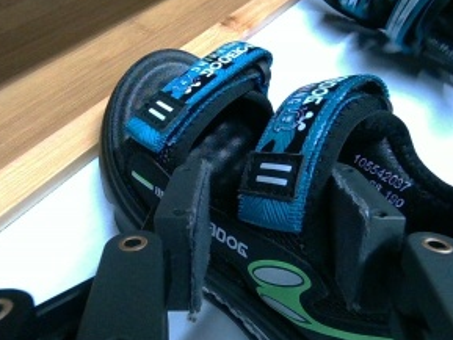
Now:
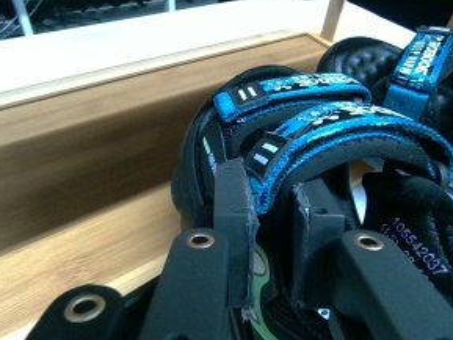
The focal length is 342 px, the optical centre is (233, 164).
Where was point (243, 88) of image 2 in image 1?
moved
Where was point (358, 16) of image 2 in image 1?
out of view
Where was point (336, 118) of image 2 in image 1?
moved
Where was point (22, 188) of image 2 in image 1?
out of view
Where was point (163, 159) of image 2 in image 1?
[17, 45]
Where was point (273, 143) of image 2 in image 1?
moved
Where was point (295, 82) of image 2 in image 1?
moved
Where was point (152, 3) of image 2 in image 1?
out of view
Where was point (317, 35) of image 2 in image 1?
out of view
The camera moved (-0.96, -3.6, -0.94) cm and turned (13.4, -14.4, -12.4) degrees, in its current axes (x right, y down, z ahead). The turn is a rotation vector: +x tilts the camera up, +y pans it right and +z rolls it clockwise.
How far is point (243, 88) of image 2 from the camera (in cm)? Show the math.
In image 1: it moved, so can't triangulate
Depth ≈ 13.2 cm
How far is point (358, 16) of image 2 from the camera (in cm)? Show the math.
In image 1: out of view, so can't triangulate
Depth ≈ 50.9 cm
